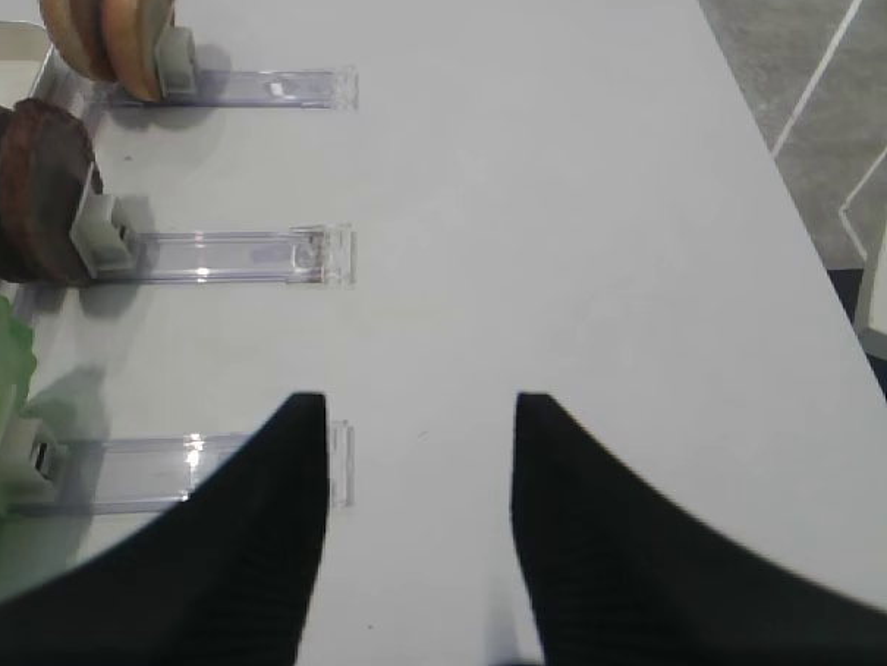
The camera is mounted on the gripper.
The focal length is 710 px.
**What is the fingertip distance to the meat patties near (22, 188), in cm? No need to be exact.**
approx 27cm

